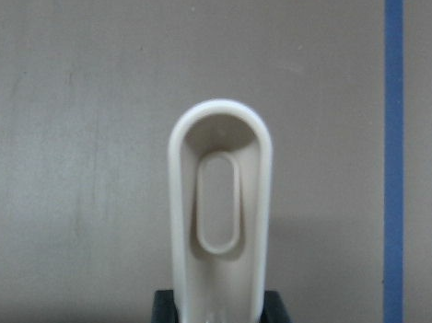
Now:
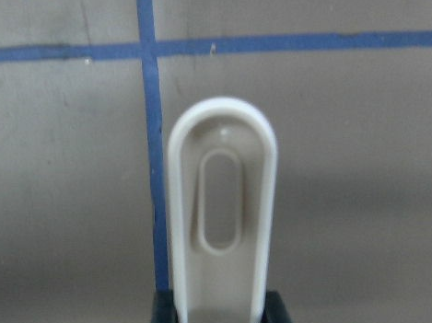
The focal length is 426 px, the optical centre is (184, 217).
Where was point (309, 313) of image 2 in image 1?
[134, 245]
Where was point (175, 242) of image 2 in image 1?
moved
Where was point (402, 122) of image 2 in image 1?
[246, 16]
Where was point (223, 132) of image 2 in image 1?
moved
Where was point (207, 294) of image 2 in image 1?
moved
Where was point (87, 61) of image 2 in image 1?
out of view
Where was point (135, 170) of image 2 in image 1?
out of view
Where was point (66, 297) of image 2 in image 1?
out of view
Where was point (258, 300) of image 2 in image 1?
moved
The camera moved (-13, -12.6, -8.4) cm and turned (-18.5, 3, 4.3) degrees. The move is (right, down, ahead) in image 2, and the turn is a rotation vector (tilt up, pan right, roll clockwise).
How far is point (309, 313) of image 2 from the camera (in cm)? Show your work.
Same point in image 1: (134, 245)
Lens distortion: small
Corrected for the turn = (134, 245) rotated by (18.5, -3, -4.3) degrees = (106, 109)
Disparity in y = 109 − 313 = -204 px
Pixels from centre = 109 − 217 = -108 px
Depth = (focal length × move down − pixels from centre × move ahead) ÷ disparity = (426 × (-12.6) − (-108) × (-8.4)) ÷ (-204) = (-5367.6 − 907.2) ÷ (-204) = -6274.8 ÷ (-204) = 30.8 cm
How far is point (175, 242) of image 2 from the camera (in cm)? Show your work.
Same point in image 1: it moved, so can't triangulate
Estimated depth ≈ 13.8 cm
